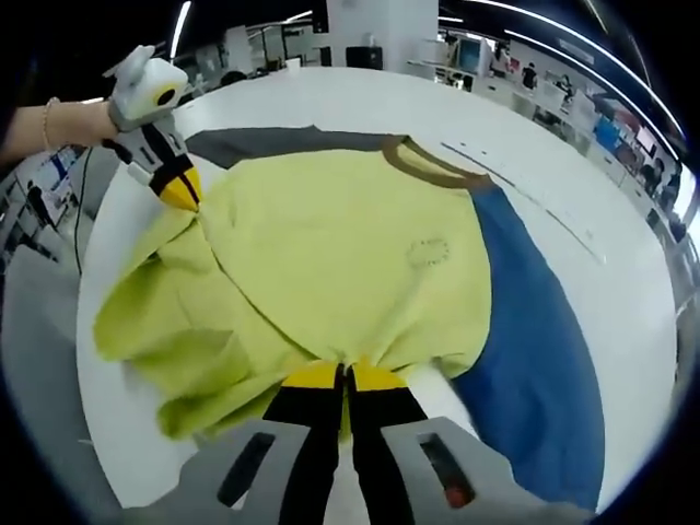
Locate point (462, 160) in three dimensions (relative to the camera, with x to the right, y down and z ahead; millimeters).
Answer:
(153, -135, 254)

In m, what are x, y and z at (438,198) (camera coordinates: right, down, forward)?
(0.088, -0.061, 0.201)

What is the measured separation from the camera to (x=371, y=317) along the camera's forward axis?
0.135 metres

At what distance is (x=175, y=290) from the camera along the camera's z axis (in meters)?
0.154

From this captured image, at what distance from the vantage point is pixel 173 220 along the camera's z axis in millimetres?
198

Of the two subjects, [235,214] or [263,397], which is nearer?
[263,397]

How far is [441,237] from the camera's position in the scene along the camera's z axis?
17.0cm

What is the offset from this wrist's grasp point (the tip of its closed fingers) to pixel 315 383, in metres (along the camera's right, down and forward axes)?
(-0.024, -0.004, -0.039)

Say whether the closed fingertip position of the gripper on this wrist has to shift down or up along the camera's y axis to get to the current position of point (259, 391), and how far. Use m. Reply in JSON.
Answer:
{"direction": "down", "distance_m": 0.019}

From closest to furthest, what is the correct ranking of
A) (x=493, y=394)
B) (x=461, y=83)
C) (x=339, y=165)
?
(x=493, y=394), (x=339, y=165), (x=461, y=83)

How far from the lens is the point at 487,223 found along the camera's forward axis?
0.179 metres

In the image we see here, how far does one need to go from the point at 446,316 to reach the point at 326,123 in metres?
0.352

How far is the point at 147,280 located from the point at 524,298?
32.5cm

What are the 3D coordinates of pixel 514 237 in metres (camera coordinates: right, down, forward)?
(0.156, -0.023, 0.170)

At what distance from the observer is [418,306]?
5.31 inches

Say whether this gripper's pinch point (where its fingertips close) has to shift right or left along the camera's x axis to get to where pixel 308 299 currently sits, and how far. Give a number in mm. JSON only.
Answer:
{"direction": "left", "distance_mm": 34}

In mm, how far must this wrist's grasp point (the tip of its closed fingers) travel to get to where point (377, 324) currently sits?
21

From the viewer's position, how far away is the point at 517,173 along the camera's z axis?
244 mm

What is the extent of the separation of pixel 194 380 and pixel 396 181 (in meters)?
0.241

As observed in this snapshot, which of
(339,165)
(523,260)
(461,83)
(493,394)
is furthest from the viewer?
(461,83)

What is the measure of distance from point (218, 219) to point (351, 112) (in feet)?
1.070

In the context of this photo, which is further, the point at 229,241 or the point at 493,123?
the point at 493,123

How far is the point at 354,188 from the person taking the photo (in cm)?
21.4

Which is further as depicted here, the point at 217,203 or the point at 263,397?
the point at 217,203

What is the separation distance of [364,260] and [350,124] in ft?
0.916

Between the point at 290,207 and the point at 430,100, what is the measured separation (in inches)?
19.97

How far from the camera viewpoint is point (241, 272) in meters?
0.161
